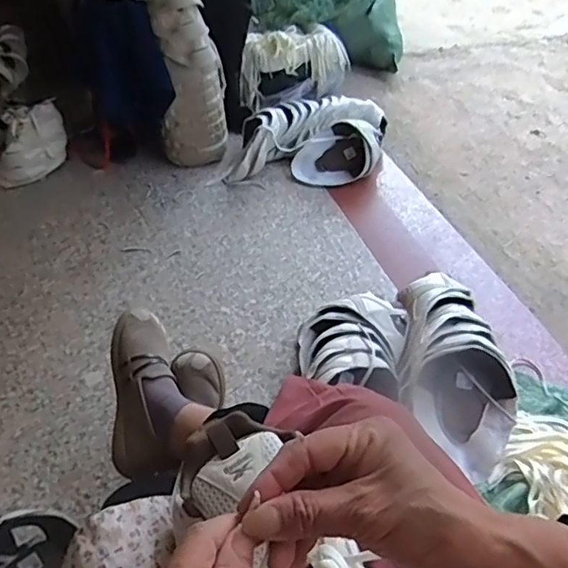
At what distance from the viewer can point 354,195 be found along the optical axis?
1463mm

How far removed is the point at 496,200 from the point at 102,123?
1.099 m

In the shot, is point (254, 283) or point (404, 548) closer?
point (404, 548)

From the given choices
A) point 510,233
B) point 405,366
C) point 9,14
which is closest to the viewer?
point 405,366

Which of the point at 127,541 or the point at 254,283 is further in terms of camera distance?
the point at 254,283

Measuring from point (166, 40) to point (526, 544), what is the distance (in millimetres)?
1315

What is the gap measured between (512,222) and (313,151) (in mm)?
539

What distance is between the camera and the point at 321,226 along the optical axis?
1.346 metres

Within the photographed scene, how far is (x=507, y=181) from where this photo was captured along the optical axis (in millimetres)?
1585

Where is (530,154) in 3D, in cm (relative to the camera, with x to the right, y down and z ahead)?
(75.6, -39.7, 171.9)

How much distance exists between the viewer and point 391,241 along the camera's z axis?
1.371 metres

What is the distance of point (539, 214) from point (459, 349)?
725 millimetres

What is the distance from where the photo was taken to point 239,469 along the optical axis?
0.412 m

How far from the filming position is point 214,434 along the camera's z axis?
431 mm

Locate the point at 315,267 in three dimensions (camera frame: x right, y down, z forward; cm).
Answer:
(7.0, -3.8, 124.8)

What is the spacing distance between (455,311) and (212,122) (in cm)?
83.4

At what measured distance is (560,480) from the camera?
858mm

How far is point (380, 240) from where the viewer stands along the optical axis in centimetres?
138.6

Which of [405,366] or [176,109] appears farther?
[176,109]

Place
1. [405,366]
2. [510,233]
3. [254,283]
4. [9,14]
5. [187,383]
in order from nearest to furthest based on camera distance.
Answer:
[187,383], [405,366], [254,283], [510,233], [9,14]

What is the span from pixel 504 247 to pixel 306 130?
59.4cm

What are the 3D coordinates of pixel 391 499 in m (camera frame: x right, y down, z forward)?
(0.055, 0.109, 0.290)

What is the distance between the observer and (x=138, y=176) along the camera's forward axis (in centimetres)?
153.1
